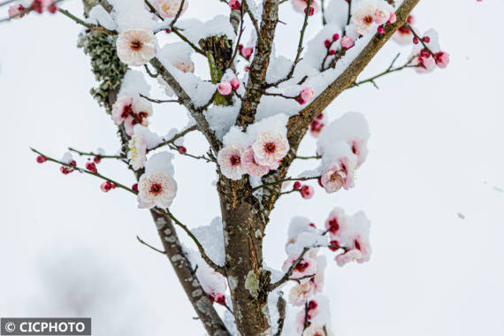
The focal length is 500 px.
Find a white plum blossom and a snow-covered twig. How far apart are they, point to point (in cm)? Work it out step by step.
White plum blossom: pixel (157, 182), depth ≈ 33.2 cm
Snow-covered twig: pixel (85, 171), depth ≈ 36.1 cm
Offset across the image ≈ 5.8 cm
Depth offset = 36.1 − 33.2 = 2.9 cm
Straight-line distance = √(offset across the image² + depth offset²) = √(5.8² + 2.9²) = 6.5 cm
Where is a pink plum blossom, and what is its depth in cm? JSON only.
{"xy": [136, 47], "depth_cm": 28.8}
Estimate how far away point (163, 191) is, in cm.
33.3
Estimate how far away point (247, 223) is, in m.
0.32
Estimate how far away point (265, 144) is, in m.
0.29
